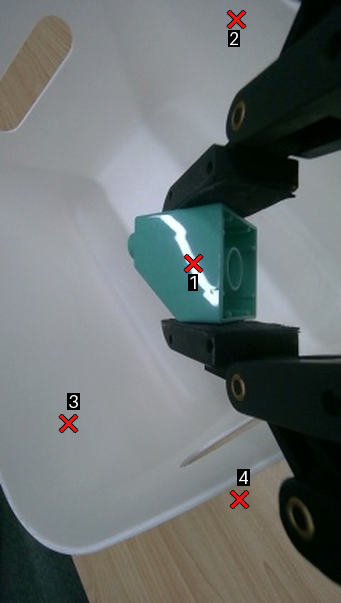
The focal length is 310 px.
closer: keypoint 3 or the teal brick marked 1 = the teal brick marked 1
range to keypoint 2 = 9.7 inches
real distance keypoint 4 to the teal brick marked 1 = 8.3 inches
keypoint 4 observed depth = 8.8 inches
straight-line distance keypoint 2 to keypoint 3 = 12.6 inches
